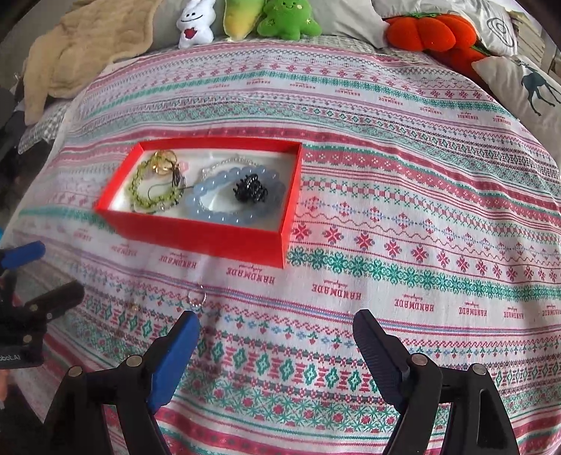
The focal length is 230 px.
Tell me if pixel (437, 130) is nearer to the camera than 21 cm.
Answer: Nope.
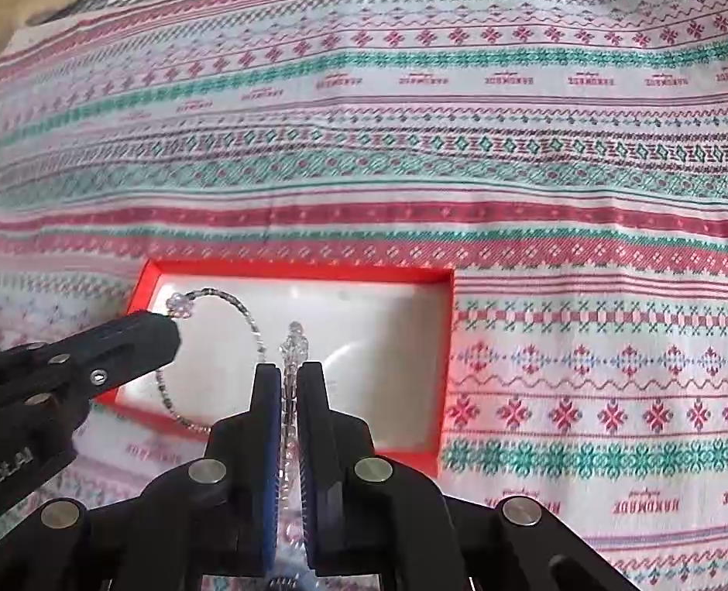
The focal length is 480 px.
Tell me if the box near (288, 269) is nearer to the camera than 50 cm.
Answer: Yep.
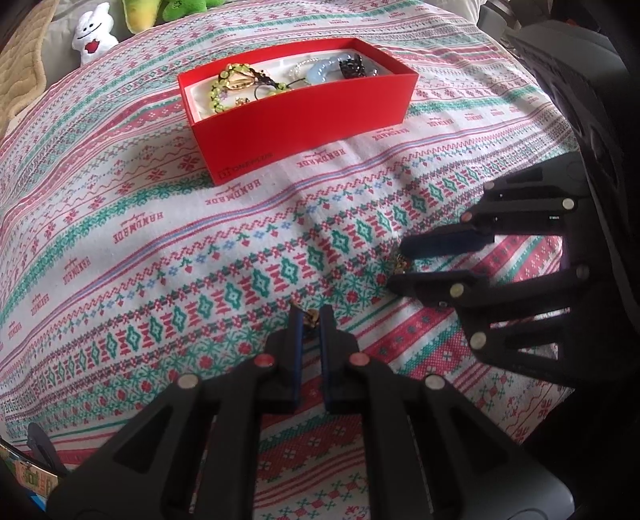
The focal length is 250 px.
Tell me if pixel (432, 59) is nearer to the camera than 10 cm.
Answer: Nope.
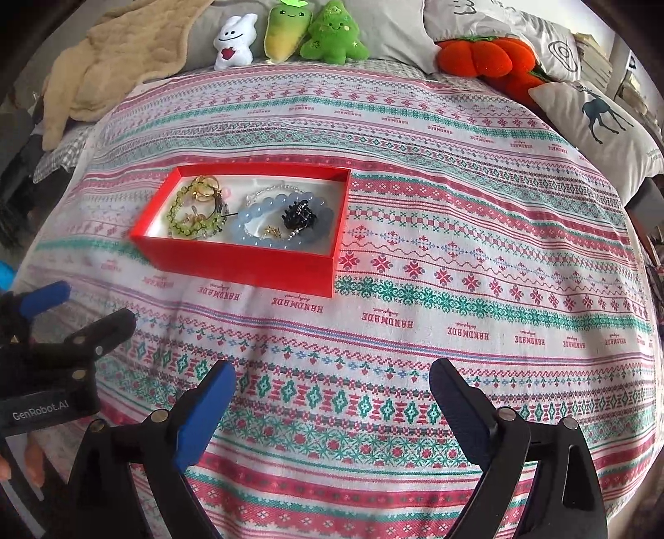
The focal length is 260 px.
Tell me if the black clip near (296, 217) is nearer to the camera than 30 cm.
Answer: Yep.
